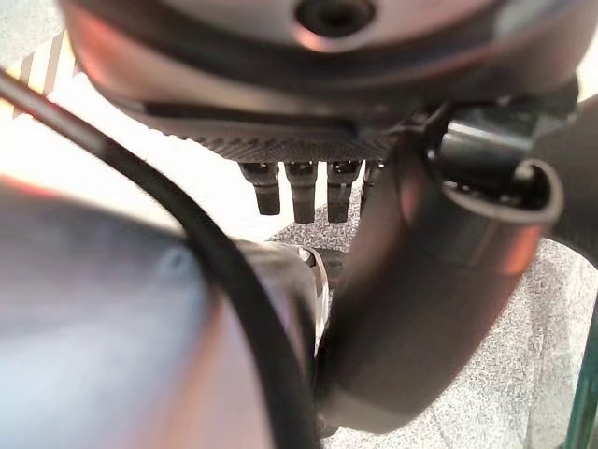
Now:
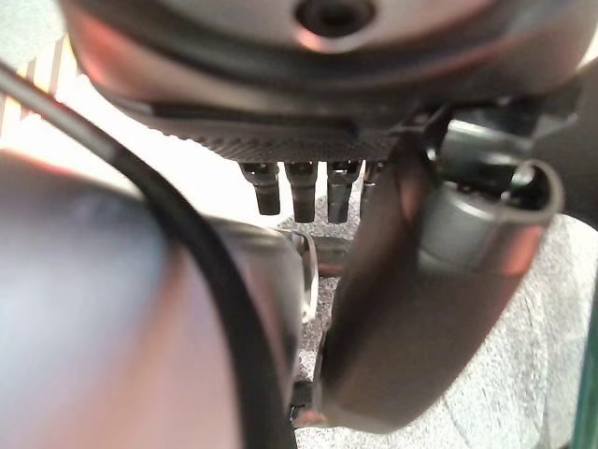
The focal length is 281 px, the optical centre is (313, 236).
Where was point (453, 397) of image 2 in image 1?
[441, 409]
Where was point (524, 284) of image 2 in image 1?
[515, 299]
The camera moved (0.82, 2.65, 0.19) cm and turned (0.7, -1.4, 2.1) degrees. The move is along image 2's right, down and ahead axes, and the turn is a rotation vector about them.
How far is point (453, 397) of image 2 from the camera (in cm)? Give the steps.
In image 1: (441, 409)
Lens distortion: small
Without the rotation = (441, 409) rotated by (-0.7, 1.4, -2.1) degrees = (457, 411)
Parallax in y = 411 - 397 = 14 px
Pixels from centre = 411 - 236 = 175 px
Depth = (focal length * move down - pixels from centre * move ahead) / parallax = (281 * 2.65 - 175 * 0.19) / 14 = (744.65 - 33.25) / 14 = 711.4 / 14 = 50.8 cm
